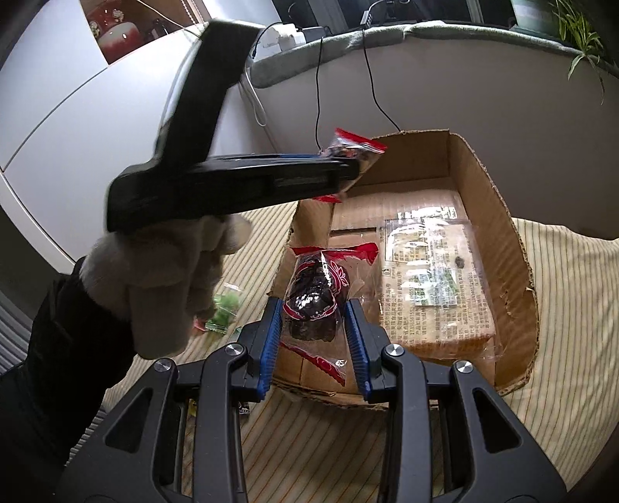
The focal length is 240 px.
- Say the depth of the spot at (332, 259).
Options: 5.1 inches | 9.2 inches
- 5.1 inches
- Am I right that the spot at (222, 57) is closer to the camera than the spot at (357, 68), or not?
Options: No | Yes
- Yes
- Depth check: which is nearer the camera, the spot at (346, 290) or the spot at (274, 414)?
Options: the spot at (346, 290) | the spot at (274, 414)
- the spot at (346, 290)
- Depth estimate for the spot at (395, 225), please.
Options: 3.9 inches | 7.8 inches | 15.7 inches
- 7.8 inches
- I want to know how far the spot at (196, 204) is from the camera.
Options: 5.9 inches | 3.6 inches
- 3.6 inches
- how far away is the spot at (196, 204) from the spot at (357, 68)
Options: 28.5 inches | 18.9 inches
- 18.9 inches
